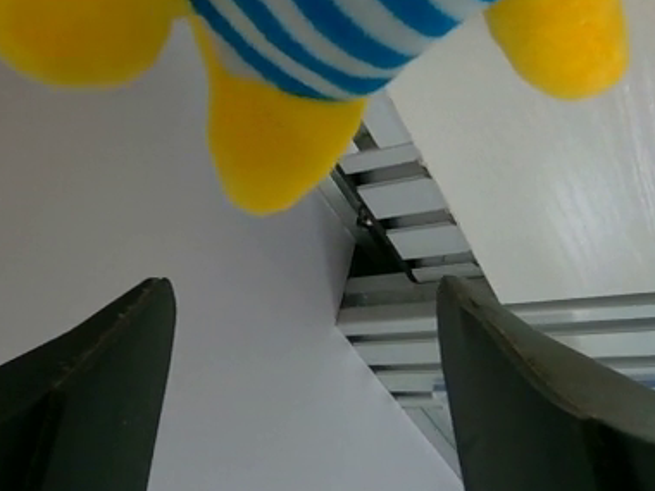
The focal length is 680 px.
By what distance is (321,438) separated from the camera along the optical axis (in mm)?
324

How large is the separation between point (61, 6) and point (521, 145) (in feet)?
0.505

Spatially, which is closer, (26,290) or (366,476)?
(26,290)

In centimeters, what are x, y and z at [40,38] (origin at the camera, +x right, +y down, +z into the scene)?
(-4.3, -3.1, 9.7)

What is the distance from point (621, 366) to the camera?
30.5 centimetres

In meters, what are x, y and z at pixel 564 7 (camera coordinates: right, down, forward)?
(0.046, -0.046, 0.129)

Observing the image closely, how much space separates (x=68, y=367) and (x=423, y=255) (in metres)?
0.214

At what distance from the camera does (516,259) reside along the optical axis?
0.857ft

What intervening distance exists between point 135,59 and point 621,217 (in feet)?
0.594

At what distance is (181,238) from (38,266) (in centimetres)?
6.3

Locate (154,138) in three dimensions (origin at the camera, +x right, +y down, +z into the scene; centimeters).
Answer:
(-6.2, -3.8, 23.8)

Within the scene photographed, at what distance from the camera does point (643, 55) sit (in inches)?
7.00

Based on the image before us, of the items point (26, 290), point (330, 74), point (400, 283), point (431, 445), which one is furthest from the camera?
point (431, 445)

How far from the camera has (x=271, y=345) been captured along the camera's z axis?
0.967ft

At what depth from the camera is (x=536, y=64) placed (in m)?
0.143

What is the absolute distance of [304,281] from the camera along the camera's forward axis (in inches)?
12.58

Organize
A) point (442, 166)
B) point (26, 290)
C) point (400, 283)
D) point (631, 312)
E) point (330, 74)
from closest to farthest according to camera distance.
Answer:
point (330, 74) < point (26, 290) < point (442, 166) < point (631, 312) < point (400, 283)

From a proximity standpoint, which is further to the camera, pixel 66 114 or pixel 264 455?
pixel 264 455

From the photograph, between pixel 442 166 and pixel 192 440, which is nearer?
pixel 442 166

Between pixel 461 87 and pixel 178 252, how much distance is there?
0.117 m

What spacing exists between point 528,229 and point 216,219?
0.119 metres

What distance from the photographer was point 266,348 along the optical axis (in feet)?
0.959

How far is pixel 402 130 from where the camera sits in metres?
0.228
